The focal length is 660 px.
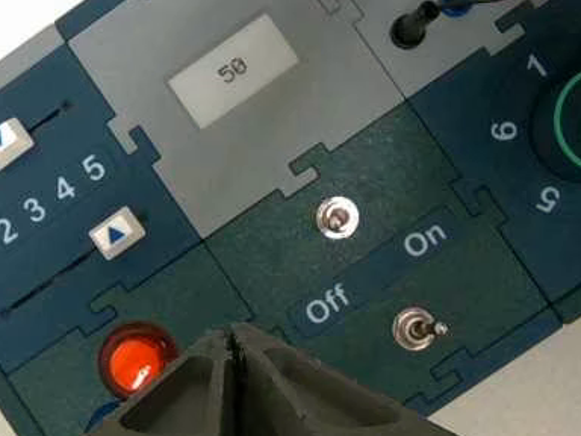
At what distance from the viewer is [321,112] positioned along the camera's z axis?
281mm

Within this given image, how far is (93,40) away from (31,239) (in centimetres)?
9.0

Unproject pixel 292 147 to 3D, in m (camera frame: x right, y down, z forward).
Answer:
(0.000, -0.029, 0.280)

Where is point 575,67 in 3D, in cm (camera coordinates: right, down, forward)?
(11.4, -6.1, 28.9)

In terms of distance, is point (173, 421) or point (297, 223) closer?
point (173, 421)

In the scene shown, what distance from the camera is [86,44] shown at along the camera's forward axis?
0.272 meters

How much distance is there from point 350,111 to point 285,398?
7.88 inches

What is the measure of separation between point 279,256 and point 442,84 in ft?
0.322

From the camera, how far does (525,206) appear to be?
0.288m

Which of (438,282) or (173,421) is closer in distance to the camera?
(173,421)

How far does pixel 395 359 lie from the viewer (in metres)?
0.281

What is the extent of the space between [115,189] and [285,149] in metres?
0.073

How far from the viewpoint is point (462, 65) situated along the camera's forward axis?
28.7cm

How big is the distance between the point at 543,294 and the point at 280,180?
0.118 m

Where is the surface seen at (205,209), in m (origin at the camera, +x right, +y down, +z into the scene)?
(-0.037, -0.004, 0.275)

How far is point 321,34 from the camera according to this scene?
28.2 centimetres

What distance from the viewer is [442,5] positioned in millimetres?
284

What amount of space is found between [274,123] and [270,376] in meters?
0.185

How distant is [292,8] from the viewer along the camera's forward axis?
28.1cm

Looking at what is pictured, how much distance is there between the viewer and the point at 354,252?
0.281 meters
